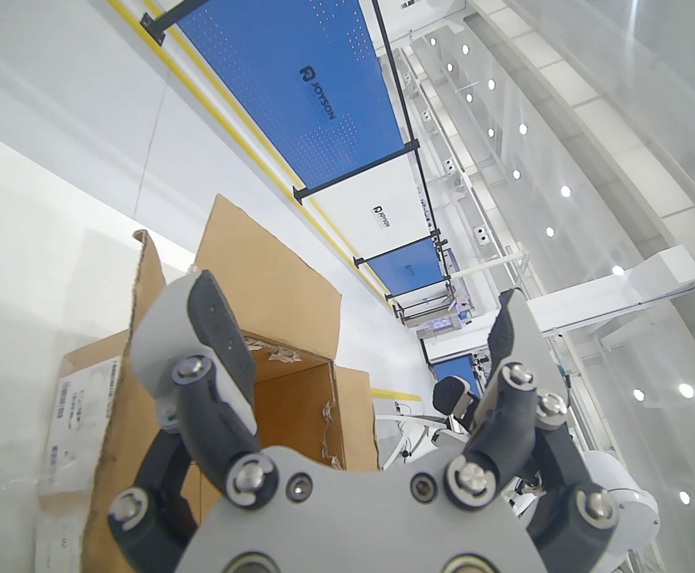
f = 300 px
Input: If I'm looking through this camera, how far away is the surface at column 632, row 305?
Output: About 187.6 in.
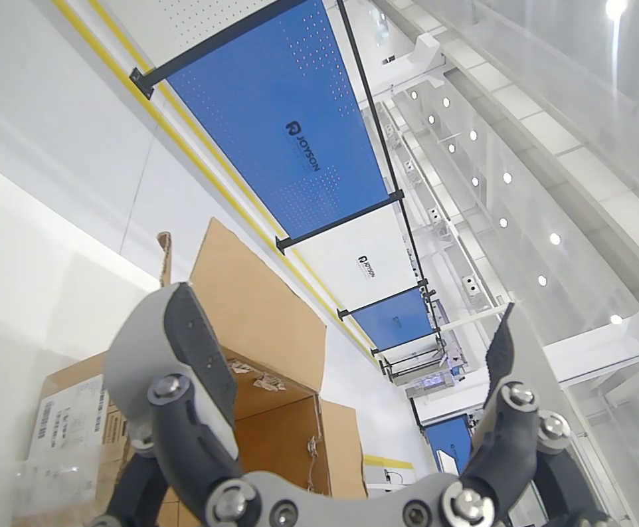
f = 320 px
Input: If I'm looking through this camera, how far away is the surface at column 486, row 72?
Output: About 289.7 in.
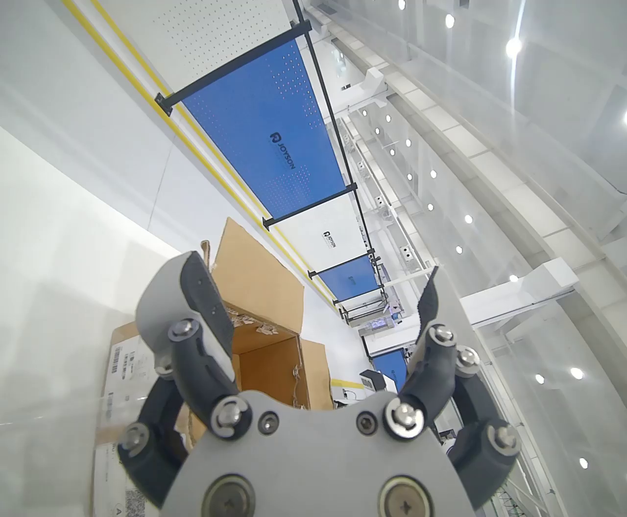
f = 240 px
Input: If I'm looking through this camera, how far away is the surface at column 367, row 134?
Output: About 339.8 in.
